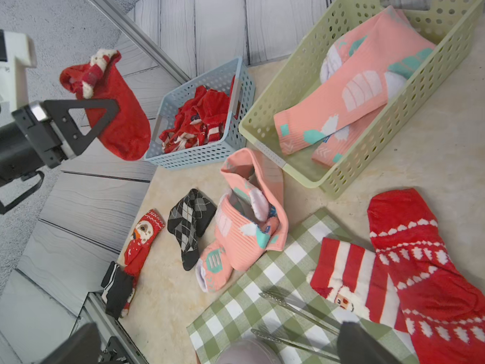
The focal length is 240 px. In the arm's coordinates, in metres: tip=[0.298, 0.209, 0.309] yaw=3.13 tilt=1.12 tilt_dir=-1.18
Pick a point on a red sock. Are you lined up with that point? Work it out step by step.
Red sock: pixel (469, 358)
Where the gripper would land, going straight down: (372, 335)
Error right in the picture ≈ 0.081 m
Error up in the picture ≈ -0.017 m
Picture right, in the arm's axes = (cos(yaw), sin(yaw)) = (cos(3.13), sin(3.13)) = (-1.000, 0.012)
Picture up, in the arm's axes = (-sin(yaw), cos(yaw)) = (-0.012, -1.000)
Move = error right * picture right + error up * picture up = 0.081 * (-1.000, 0.012) + (-0.017) * (-0.012, -1.000) = (-0.081, 0.018) m
Target = tip + move = (0.298, 0.209) + (-0.081, 0.018) = (0.217, 0.227) m
Distance to move = sqrt((-0.081)^2 + 0.018^2) = 0.083 m
Lined up (within 0.02 m)? 0.083 >= 0.02, so no
